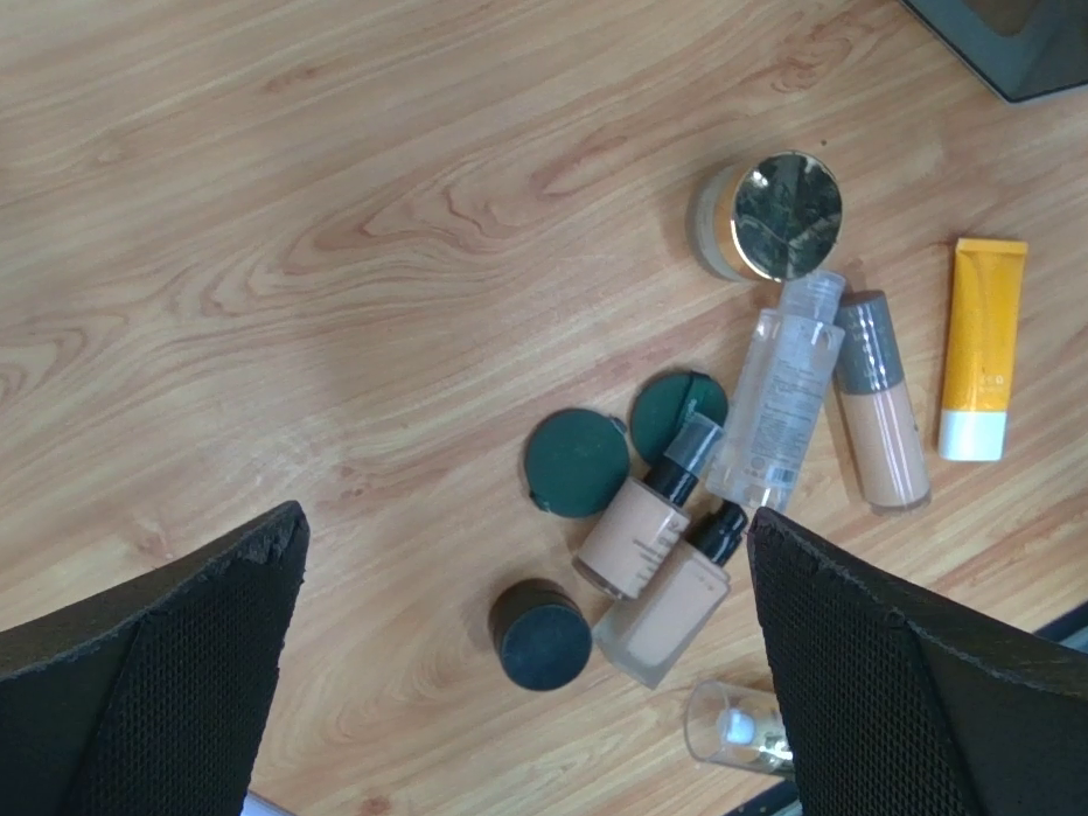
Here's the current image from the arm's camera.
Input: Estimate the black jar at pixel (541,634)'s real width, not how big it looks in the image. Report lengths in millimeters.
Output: Approximately 44 millimeters.
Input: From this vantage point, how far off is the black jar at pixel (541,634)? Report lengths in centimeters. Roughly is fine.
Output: Approximately 35 centimeters.
